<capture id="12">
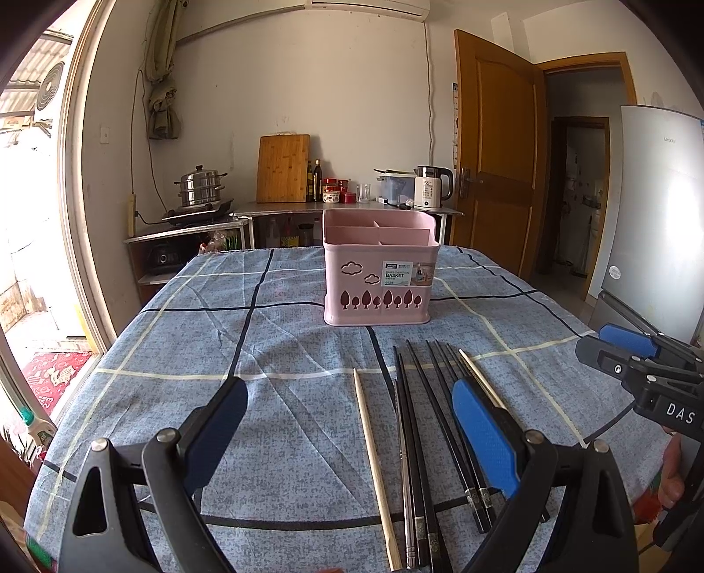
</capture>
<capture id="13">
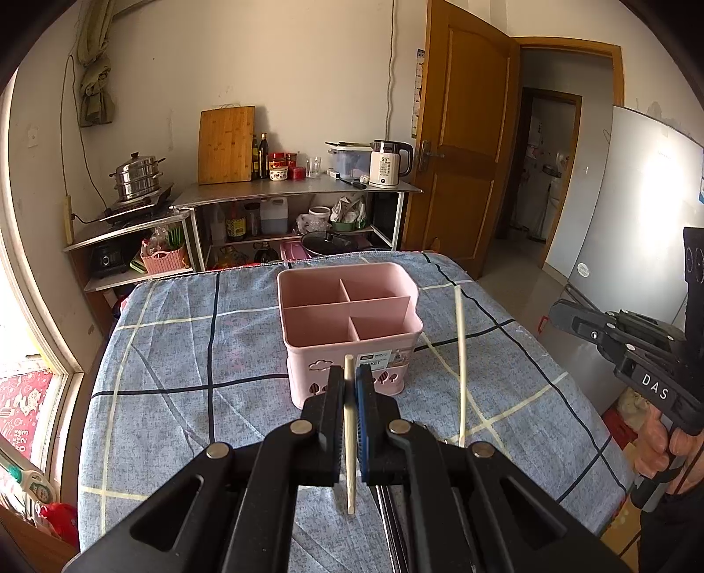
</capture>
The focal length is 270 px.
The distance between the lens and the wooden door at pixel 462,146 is 1.30 m.
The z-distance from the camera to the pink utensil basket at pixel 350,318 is 0.30 m.
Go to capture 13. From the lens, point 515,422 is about 0.29 m away.
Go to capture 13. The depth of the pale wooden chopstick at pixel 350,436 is 0.11 m.
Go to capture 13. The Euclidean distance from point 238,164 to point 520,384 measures 1.53 m.
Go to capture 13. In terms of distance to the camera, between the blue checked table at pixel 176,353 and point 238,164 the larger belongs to point 238,164.
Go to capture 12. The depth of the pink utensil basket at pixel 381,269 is 0.33 m.
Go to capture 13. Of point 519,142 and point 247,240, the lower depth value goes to point 247,240.
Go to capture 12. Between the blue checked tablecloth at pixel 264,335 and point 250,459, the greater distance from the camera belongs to the blue checked tablecloth at pixel 264,335.
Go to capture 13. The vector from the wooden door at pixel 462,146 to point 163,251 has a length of 1.69 m.
